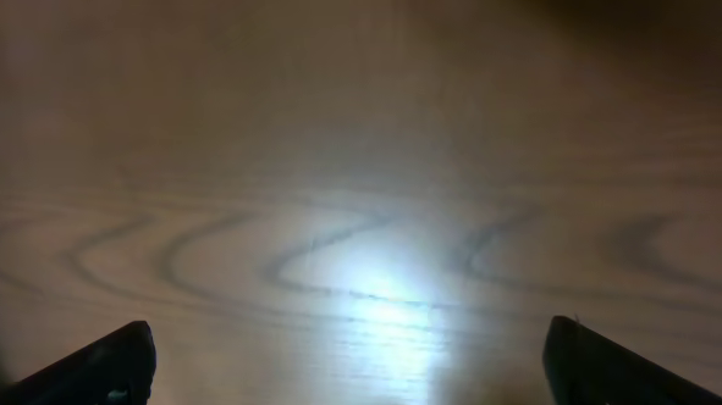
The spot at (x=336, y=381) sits 11.9 inches from the camera.
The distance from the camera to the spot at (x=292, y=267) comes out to 11.3 inches.
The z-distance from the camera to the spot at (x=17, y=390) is 2.4 inches.
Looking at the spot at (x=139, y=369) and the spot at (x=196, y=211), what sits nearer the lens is the spot at (x=139, y=369).
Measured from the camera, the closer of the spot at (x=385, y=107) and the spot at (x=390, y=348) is the spot at (x=385, y=107).
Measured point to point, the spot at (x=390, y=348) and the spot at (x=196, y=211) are 7.0 inches apart.
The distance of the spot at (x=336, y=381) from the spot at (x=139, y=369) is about 9.4 inches.
